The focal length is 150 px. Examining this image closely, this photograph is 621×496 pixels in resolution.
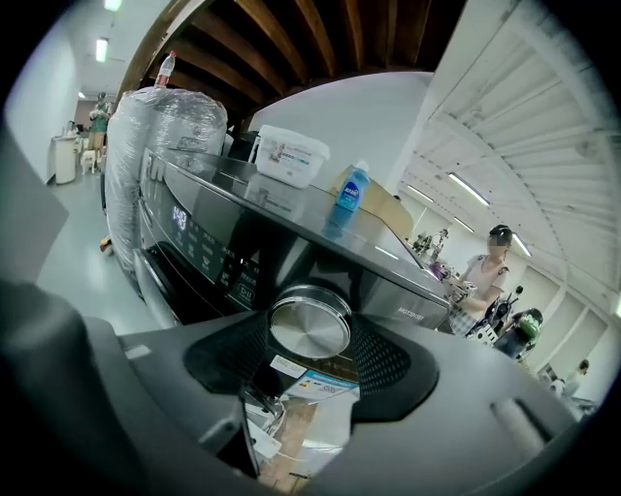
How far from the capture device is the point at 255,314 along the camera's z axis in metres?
0.08

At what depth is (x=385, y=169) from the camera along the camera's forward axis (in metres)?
1.26

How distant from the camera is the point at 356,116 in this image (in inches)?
44.67

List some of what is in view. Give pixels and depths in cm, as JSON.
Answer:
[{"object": "blue bottle", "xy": [352, 194], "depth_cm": 31.0}, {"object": "white tub", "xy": [292, 156], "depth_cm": 27.9}]

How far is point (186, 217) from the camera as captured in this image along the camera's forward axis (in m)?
0.13

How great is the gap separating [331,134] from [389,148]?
0.59m

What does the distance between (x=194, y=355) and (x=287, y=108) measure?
1.98m

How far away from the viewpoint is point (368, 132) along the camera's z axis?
3.825ft

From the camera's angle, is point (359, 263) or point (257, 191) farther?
point (257, 191)

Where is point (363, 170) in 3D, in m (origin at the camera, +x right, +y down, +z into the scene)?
(0.114, -0.160, 0.291)

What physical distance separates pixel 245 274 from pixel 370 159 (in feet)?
5.11

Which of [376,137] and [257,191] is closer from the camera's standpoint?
[257,191]

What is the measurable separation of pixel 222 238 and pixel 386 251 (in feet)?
0.52

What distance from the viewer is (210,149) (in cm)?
57.6

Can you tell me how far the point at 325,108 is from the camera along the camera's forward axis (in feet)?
3.86

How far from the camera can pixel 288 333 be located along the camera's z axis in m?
0.10

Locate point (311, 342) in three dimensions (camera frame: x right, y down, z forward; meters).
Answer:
(0.001, 0.074, 0.096)

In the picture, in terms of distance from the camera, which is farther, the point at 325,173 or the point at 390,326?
the point at 325,173
